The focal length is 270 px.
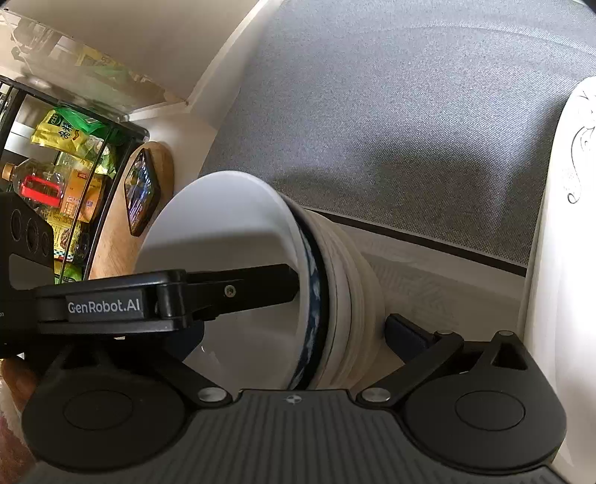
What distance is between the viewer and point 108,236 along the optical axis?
0.425m

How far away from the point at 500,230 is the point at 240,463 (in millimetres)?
152

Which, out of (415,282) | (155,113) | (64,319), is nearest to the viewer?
(64,319)

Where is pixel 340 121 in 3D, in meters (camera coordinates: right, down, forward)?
(0.036, -0.095, 0.189)

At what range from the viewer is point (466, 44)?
0.134 metres

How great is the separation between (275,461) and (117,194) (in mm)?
546

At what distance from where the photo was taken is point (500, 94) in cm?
12.0

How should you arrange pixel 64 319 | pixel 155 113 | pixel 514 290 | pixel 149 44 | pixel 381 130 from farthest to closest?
pixel 155 113, pixel 149 44, pixel 381 130, pixel 514 290, pixel 64 319

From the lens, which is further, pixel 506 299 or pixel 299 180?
pixel 299 180

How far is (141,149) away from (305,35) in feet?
1.140

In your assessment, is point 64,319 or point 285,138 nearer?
point 64,319

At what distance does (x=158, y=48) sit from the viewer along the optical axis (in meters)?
0.208

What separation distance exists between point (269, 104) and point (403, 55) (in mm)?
130

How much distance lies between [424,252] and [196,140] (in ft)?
0.968

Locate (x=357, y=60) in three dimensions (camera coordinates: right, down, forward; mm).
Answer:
(56, -159, 190)

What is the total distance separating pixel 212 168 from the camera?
0.263 m

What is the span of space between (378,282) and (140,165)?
1.255ft

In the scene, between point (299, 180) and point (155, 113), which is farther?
point (155, 113)

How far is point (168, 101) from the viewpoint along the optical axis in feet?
0.940

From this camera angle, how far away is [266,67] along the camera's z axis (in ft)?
0.820

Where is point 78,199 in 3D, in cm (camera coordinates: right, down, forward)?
(-41.7, -9.8, 41.8)

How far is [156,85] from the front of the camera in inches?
9.08

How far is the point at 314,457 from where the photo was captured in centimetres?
3.9
